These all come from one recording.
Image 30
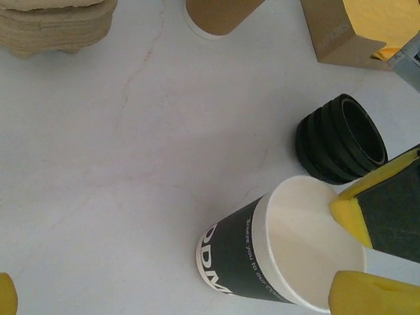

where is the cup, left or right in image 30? right
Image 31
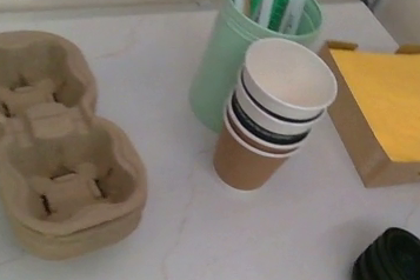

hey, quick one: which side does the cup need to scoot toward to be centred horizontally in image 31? left
